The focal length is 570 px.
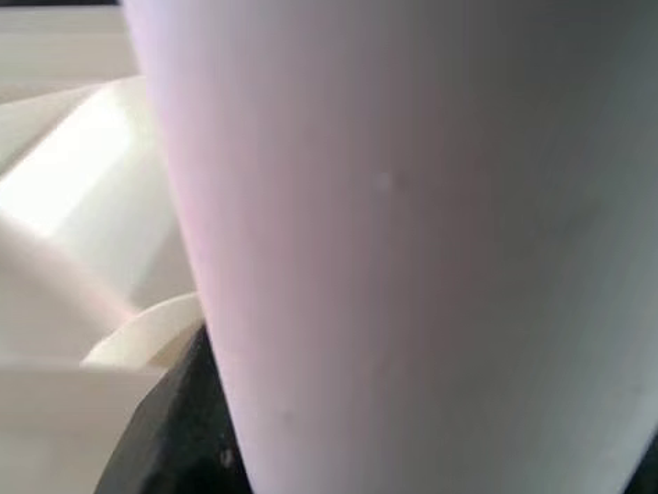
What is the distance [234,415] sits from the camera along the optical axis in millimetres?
62

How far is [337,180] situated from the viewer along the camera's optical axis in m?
0.045

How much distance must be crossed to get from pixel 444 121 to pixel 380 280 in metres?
0.015

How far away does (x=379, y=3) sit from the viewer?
38 millimetres

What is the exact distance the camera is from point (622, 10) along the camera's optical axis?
0.118 feet

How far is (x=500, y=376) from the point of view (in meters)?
0.052

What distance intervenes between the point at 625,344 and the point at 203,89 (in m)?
0.045

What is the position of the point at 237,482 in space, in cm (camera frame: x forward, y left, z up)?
(6.2, 1.0, -2.6)

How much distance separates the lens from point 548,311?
0.048 meters

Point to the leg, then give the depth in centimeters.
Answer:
(459, 226), 4.4 centimeters

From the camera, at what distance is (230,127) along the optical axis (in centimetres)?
4.7

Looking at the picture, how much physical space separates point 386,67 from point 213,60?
1.5 centimetres

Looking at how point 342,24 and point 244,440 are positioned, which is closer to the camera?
point 342,24

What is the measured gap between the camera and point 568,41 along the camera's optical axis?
0.122 feet

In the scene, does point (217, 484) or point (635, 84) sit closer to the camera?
point (635, 84)

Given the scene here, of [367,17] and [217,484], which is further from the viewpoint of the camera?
[217,484]

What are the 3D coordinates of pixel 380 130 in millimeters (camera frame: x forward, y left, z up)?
(42, -4, 9)
